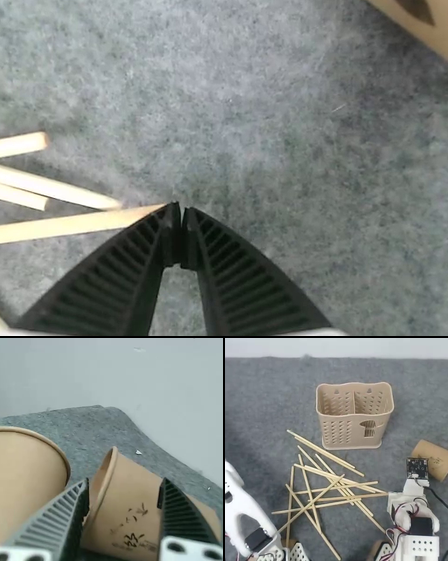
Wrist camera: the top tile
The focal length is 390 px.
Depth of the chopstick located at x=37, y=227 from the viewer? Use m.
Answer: 0.130 m.
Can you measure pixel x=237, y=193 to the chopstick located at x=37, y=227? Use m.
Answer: 0.068 m.
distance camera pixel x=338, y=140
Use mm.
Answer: 137 mm.
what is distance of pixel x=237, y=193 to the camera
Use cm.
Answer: 13.6 cm.
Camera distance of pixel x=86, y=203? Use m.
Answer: 0.133 m.
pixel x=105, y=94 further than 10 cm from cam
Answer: Yes.
